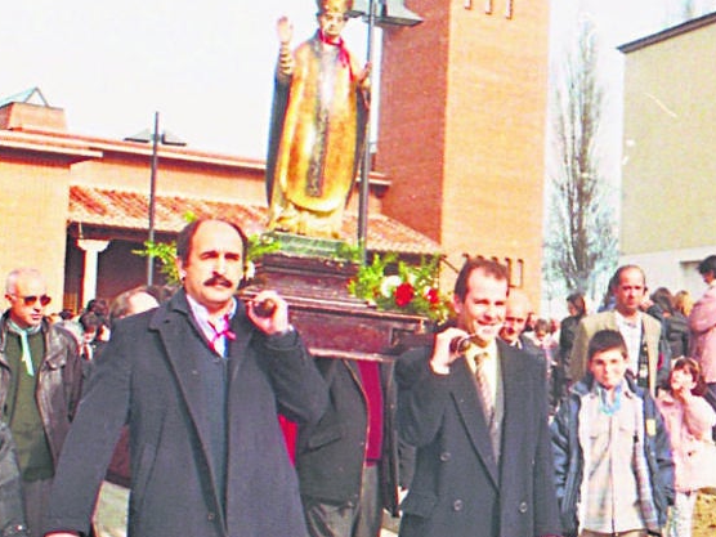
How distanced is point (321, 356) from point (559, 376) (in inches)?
179

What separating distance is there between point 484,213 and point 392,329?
3267 centimetres

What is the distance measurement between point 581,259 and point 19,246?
78.4 feet

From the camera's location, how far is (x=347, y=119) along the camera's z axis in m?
11.0

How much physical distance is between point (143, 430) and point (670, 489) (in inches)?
151

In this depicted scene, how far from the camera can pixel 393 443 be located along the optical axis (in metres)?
7.46

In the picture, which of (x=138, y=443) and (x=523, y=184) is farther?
(x=523, y=184)

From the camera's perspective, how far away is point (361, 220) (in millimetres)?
14123

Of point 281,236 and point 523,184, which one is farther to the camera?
point 523,184

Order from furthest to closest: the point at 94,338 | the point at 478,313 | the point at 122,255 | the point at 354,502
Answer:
the point at 122,255, the point at 94,338, the point at 354,502, the point at 478,313

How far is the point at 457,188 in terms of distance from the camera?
40.5 m

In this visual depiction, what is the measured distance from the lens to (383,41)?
4346cm

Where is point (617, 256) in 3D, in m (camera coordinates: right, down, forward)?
(9.53, -0.41, 52.84)

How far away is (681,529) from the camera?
9215 mm

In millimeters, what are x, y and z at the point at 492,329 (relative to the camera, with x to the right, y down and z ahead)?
(503, 226, 5415)

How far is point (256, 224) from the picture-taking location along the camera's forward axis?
39755 millimetres

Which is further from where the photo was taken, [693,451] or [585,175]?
[585,175]

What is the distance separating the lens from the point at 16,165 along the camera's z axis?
34279 millimetres

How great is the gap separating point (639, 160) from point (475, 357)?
4735cm

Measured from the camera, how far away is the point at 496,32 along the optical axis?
41.4 meters

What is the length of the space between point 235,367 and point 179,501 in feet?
1.41

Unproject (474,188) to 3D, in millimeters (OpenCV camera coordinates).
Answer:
(3295, -2257, 40902)

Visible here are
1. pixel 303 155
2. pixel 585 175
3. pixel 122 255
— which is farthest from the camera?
pixel 585 175
